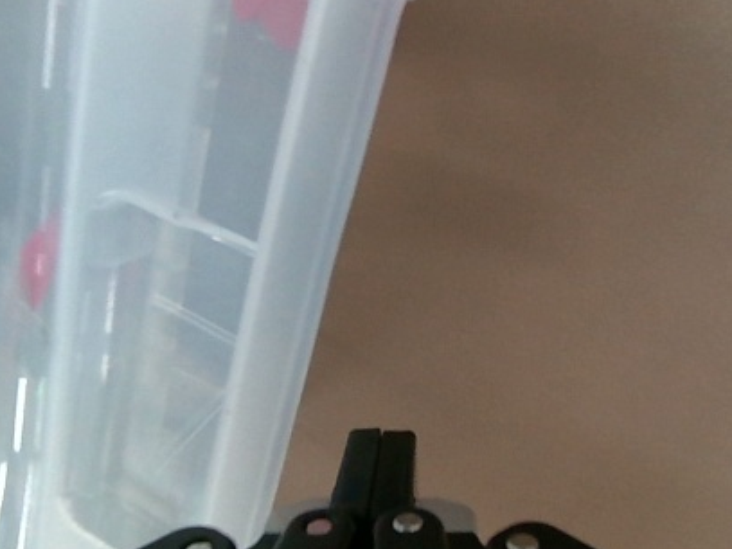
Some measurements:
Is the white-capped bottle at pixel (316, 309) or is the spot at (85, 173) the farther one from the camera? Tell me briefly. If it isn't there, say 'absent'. absent
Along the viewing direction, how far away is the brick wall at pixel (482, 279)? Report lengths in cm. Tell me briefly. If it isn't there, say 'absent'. absent
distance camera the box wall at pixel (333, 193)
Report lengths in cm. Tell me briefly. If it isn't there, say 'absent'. The depth is 21.1 cm.
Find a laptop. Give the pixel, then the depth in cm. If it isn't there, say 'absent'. absent
